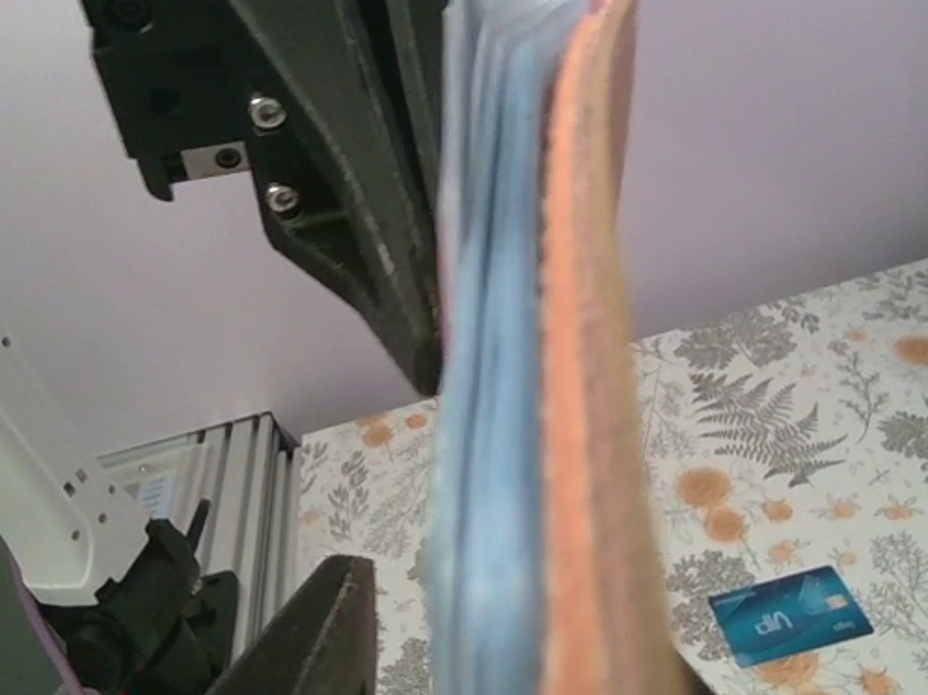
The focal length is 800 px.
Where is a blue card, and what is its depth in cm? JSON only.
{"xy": [787, 615], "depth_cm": 50.6}
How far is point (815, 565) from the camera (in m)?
0.531
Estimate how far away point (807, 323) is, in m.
0.741
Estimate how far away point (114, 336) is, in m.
0.764
